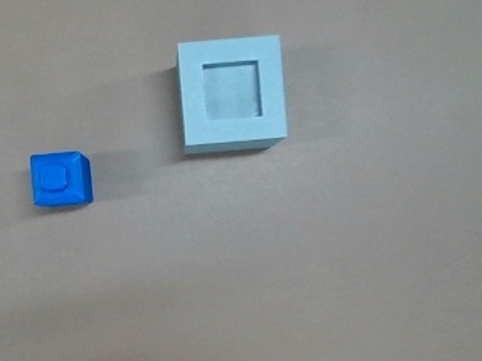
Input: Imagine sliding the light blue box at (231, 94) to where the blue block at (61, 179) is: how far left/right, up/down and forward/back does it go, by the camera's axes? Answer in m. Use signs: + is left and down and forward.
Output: (0.150, 0.075, -0.001)
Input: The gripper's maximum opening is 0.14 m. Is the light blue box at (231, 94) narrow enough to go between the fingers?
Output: Yes
